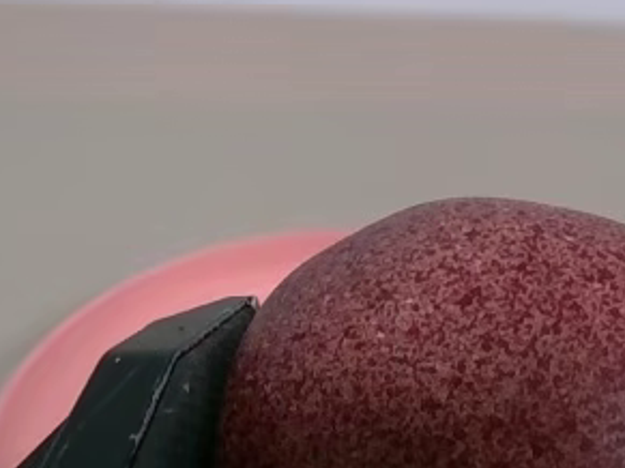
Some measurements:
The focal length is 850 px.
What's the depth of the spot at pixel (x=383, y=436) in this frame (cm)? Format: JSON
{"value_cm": 6.8}
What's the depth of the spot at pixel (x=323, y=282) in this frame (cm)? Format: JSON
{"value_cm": 8.3}
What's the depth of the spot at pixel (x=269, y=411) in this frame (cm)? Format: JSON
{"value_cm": 7.6}
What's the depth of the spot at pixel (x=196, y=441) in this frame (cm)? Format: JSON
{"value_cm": 7.9}
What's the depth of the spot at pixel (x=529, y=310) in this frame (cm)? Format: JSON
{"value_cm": 7.0}
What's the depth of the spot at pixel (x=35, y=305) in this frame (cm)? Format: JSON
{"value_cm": 29.6}
